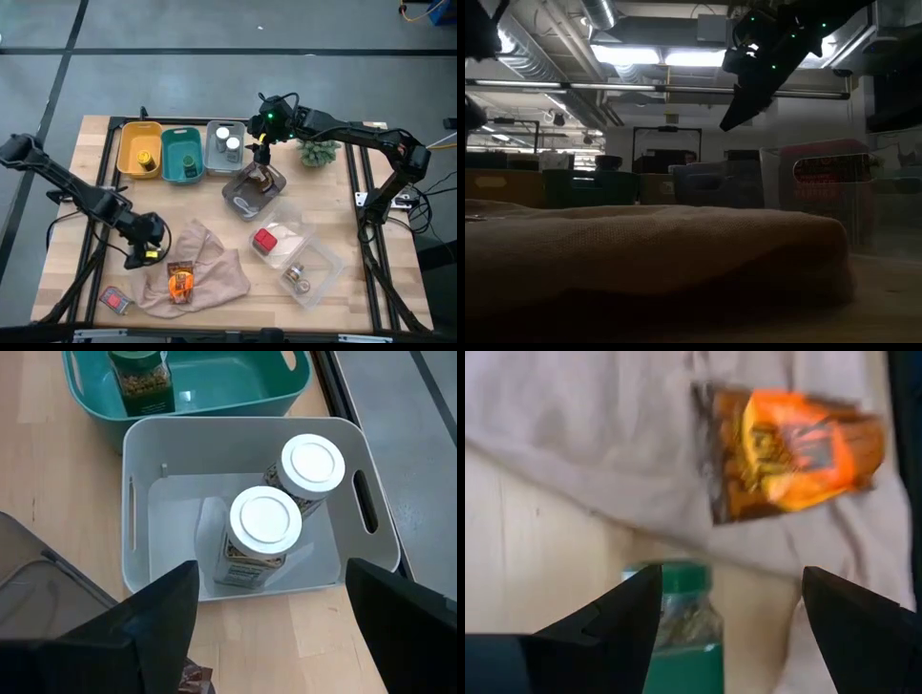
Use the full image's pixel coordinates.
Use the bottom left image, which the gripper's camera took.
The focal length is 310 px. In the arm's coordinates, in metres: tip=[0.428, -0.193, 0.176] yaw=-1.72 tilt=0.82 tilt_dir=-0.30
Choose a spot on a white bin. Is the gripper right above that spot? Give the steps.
White bin: at (144, 465)
Going straight down, the gripper lands at: (222, 628)
Gap right in the image ≈ -0.076 m
Gap up in the image ≈ 0.125 m
Image right, in the arm's axes = (cos(yaw), sin(yaw)) = (cos(-1.72), sin(-1.72)) = (-0.149, -0.989)
Image up, in the arm's axes = (-sin(yaw), cos(yaw)) = (0.989, -0.149)
Move = gap right * image right + gap up * image up = -0.076 * (-0.149, -0.989) + 0.125 * (0.989, -0.149) = (0.135, 0.057) m
Goal = tip + move = (0.428, -0.193) + (0.135, 0.057) = (0.563, -0.136) m
Distance to move = sqrt(0.135^2 + 0.057^2) = 0.147 m
Lined up (within 0.02 m)? 0.147 >= 0.02, so no
